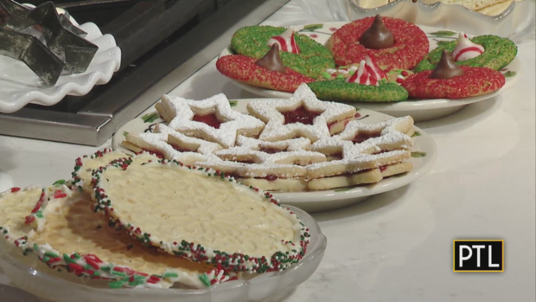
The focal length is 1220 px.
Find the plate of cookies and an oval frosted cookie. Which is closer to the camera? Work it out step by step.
Plate of cookies: at (286, 146), depth: about 83.7 cm
Oval frosted cookie: at (90, 242), depth: about 66.0 cm
Compare the depths: 66.0 < 83.7
Closer to the camera: oval frosted cookie
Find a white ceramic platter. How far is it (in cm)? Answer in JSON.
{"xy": [316, 197], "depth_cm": 77.4}
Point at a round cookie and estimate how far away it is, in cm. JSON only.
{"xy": [488, 59], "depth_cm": 99.5}
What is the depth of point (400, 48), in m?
1.05
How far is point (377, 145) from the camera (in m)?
0.82
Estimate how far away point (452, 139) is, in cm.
93.1
